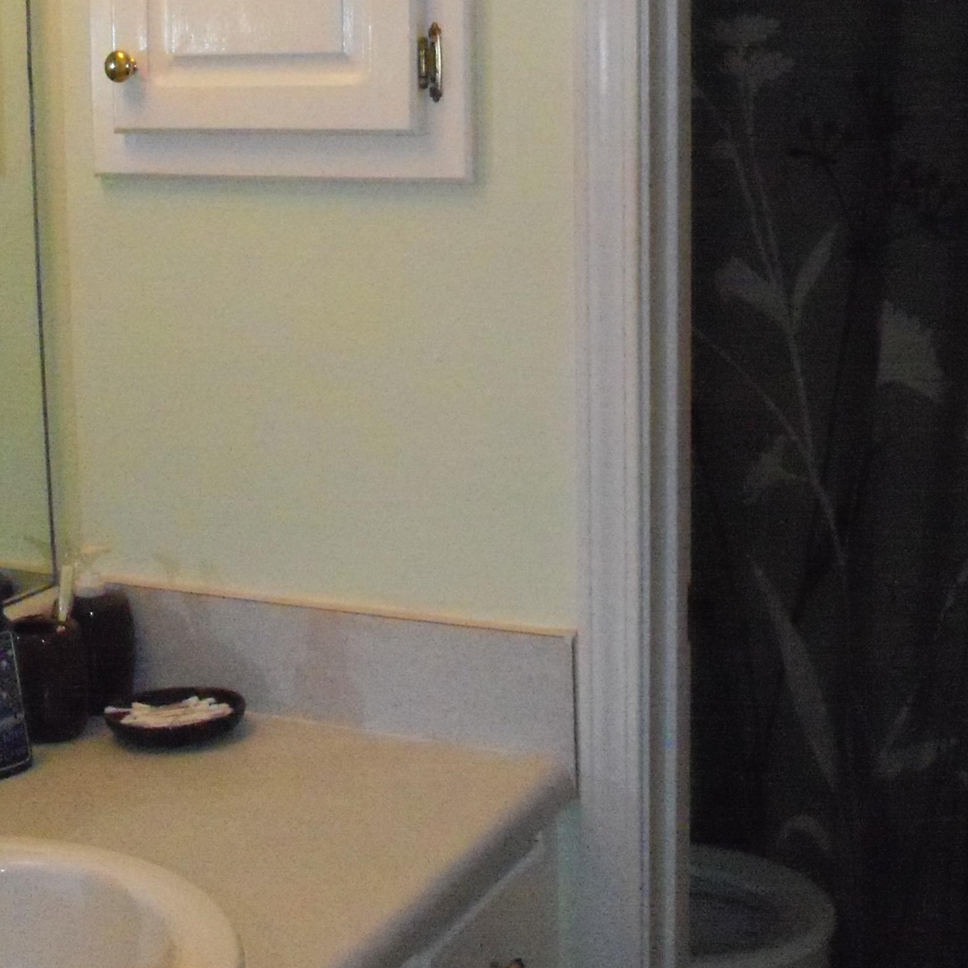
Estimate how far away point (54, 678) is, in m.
1.758
